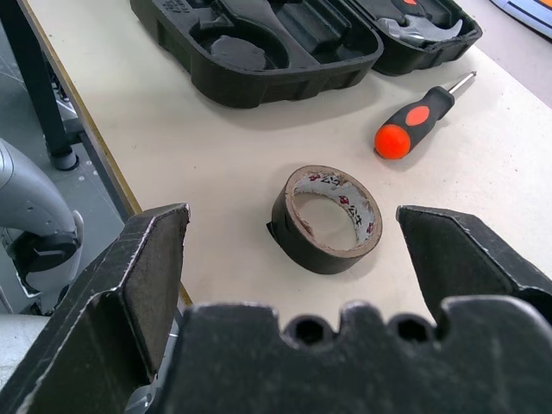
Of the spot at pixel <333, 178> and the spot at pixel <412, 109>, the one farther from the camera is the spot at pixel <412, 109>.
Of the spot at pixel <92, 91> and the spot at pixel <323, 292>, the one farther from the camera is the spot at pixel <92, 91>.
Of the roll @ <328, 220> and the spot at pixel <63, 236>, the one farther from the camera is the spot at pixel <63, 236>.
Of the spot at pixel <161, 128> and the spot at pixel <336, 88>, the one farther from the camera is the spot at pixel <336, 88>.
From the spot at pixel <92, 91> to the roll @ <328, 220> it is 14 cm.
